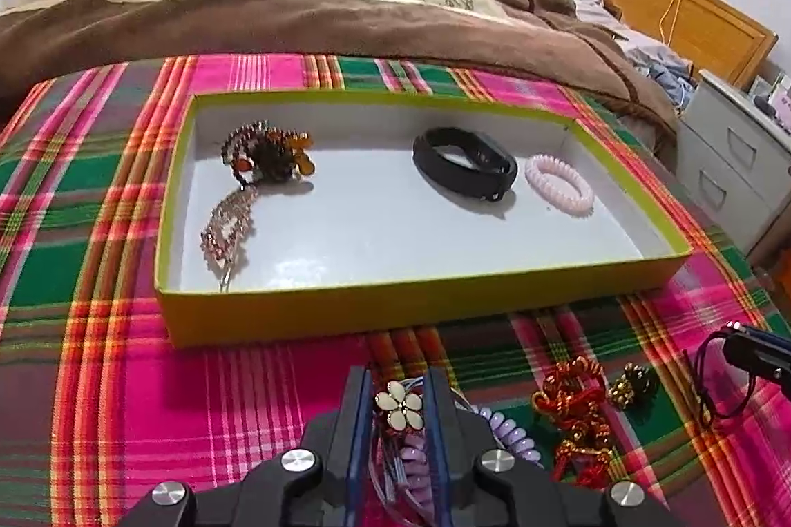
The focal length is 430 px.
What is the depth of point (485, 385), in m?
0.17
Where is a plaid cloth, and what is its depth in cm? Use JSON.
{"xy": [72, 376], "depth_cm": 12.3}
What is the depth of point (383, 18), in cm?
70.0
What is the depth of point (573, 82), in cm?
77.3
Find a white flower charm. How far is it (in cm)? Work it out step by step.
Position in the image: (398, 407)
Endpoints: (397, 380), (400, 433)
Apparent size = √((400 − 397)² + (433 − 380)²) = 53 px
Real size ≈ 1.6 cm
Depth = focal length × real size / apparent size = 430 × 1.6 / 53 = 13.0 cm
